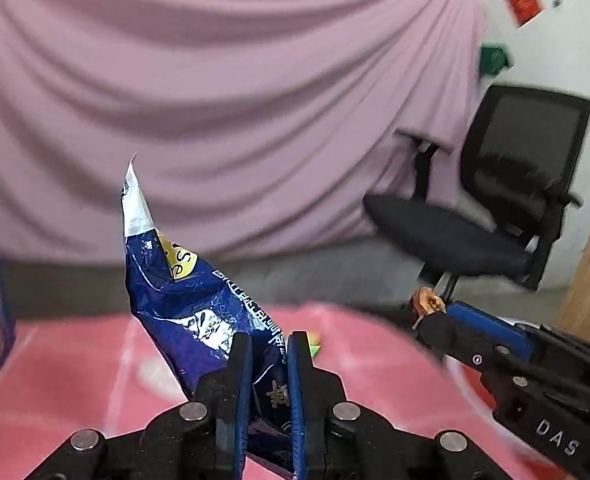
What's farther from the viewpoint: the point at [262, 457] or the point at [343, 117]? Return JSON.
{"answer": "point at [343, 117]"}
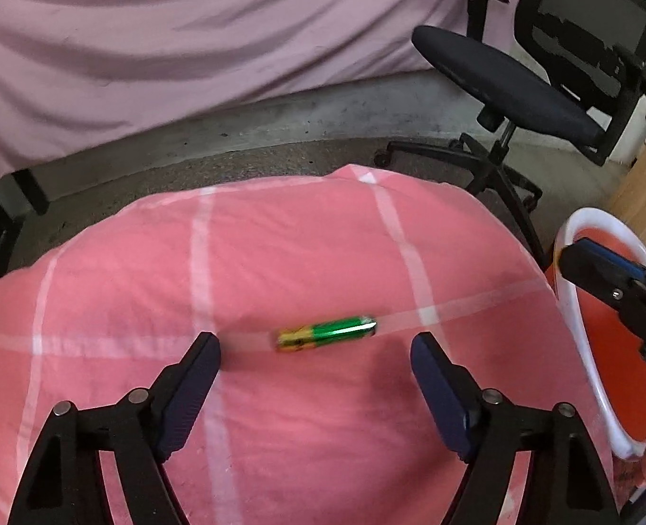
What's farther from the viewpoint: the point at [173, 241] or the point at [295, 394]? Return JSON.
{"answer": "point at [173, 241]"}
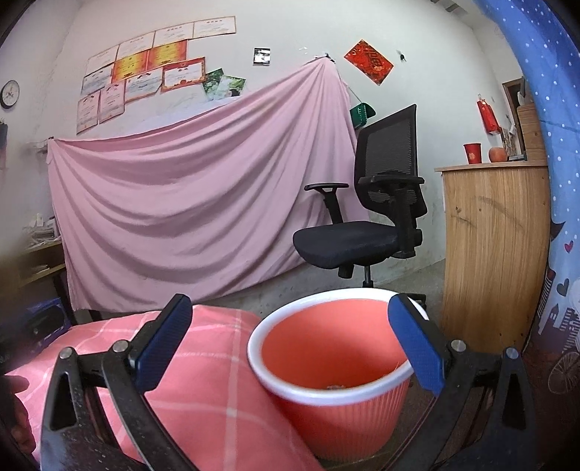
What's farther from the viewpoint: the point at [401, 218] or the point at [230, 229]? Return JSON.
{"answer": "point at [230, 229]"}
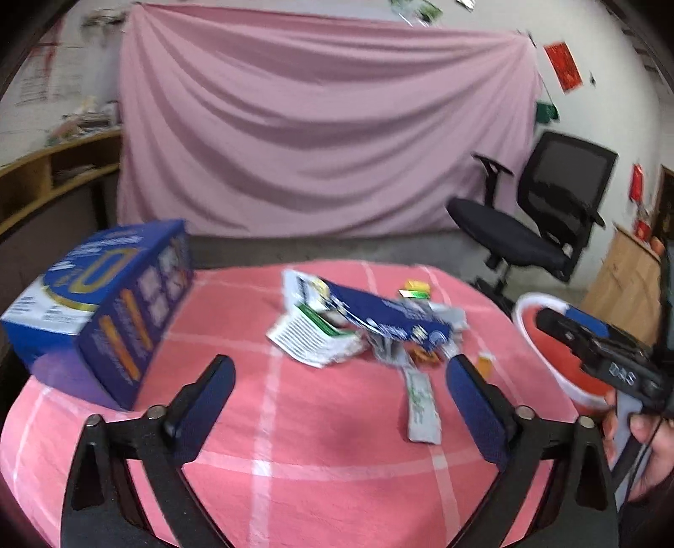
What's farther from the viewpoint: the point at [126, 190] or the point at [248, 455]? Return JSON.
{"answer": "point at [126, 190]"}
